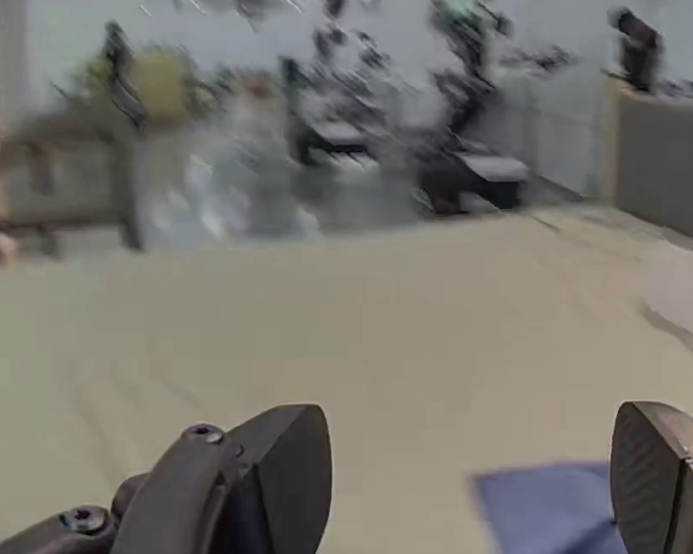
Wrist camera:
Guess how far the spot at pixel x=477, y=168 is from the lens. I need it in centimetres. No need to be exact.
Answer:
276 cm or so.
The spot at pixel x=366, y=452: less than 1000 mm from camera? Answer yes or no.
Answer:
Yes.
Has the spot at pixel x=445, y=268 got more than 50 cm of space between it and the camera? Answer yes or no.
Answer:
Yes.
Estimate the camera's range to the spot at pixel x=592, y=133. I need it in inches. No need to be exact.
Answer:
It's about 109 in away.
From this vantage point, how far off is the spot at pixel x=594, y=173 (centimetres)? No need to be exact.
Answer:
I'd estimate 284 cm.
